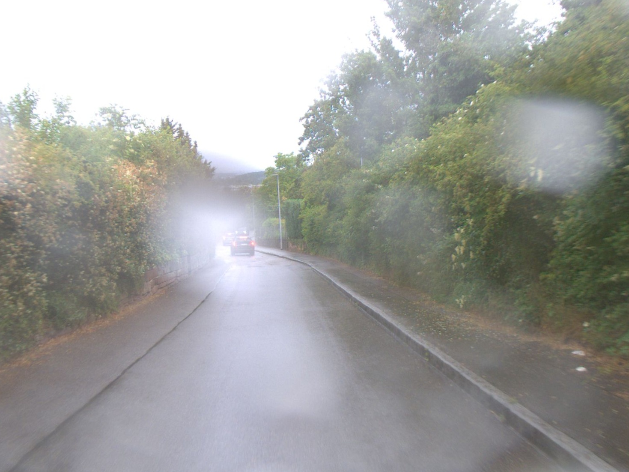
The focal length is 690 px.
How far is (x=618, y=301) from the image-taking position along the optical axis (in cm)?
779

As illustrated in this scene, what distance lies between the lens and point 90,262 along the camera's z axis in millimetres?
11417

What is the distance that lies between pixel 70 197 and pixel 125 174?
195 inches

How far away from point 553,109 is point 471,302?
459 cm

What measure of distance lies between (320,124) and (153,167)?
63.7 feet

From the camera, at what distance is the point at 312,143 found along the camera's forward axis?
3774cm

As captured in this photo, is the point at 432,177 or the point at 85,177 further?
the point at 432,177

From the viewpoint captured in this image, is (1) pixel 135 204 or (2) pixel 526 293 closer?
(2) pixel 526 293

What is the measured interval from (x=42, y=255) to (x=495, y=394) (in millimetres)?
5946

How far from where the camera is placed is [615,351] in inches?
301

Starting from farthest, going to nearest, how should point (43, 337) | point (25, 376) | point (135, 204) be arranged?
point (135, 204) > point (43, 337) > point (25, 376)

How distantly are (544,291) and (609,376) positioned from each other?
2.90m

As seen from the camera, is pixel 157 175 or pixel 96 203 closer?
pixel 96 203

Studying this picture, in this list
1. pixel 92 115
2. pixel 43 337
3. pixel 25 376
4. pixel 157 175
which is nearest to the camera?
pixel 25 376

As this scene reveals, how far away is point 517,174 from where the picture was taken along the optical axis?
28.7ft

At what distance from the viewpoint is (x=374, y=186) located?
20.4 meters

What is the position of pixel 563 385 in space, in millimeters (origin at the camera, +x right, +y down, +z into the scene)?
(2355, 1350, 6615)

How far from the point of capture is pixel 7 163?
769 cm

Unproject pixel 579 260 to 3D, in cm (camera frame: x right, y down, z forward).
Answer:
(311, 28, 821)

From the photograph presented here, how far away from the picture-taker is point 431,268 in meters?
14.6

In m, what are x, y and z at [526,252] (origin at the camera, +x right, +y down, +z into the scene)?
(3.04, 0.22, 10.03)

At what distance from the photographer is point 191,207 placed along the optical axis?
86.4 ft

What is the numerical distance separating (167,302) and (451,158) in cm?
969
